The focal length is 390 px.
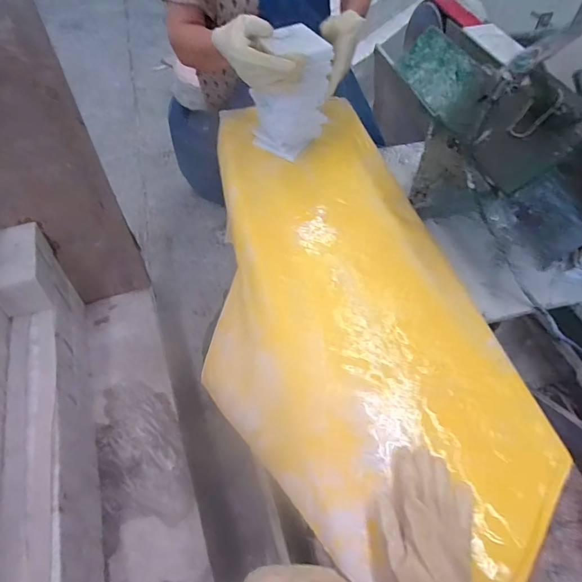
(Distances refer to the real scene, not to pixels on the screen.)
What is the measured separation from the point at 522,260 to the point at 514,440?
41.0cm

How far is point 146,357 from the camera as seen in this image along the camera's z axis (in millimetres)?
1199

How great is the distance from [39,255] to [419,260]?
0.944m

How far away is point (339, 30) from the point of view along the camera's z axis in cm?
72.3

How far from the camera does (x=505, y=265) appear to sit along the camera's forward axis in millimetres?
740

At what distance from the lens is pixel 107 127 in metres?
2.191

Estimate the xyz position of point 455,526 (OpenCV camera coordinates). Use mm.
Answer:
(180, 259, 430)

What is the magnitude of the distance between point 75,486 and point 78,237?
675mm

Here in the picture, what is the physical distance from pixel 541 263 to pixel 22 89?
3.835 ft

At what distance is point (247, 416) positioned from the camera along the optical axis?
59.9 centimetres

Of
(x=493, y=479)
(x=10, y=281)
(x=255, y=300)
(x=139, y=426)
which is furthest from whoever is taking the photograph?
(x=139, y=426)

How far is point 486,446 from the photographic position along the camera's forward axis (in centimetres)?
51.1

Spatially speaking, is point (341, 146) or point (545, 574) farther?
point (341, 146)

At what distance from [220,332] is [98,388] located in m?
0.597

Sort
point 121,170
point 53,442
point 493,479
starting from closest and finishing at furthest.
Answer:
point 493,479, point 53,442, point 121,170

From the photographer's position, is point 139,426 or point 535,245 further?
point 139,426

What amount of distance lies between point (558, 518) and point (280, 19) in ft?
3.221

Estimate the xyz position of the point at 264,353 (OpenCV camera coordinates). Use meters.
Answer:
(-0.040, 0.095, 0.596)

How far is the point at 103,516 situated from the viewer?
911 mm

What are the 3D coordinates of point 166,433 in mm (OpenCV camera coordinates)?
(-328, 375, 1034)

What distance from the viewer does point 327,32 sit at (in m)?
0.721

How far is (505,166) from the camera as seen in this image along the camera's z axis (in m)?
0.537
